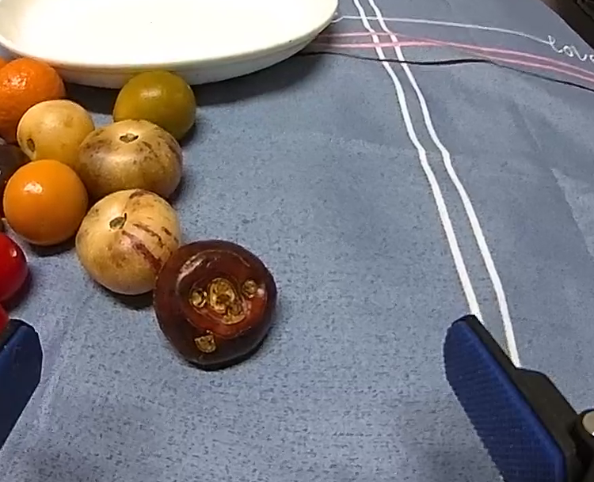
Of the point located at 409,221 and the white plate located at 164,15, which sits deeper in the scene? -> white plate
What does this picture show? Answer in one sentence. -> A gripper is poised over a cloth-covered surface with an assortment of round, fruit-like items and a pale dish.
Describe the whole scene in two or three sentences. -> Several round, fruit-like items in orange, red, green, cream and dark brown are grouped on the left of a greyish-blue cloth with white and pink lines. A shallow white dish sits behind them at the top left. The blue and black jaws of a gripper reach in from the lower left and lower right edges.
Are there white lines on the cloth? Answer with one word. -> Yes
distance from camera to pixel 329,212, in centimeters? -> 21.2
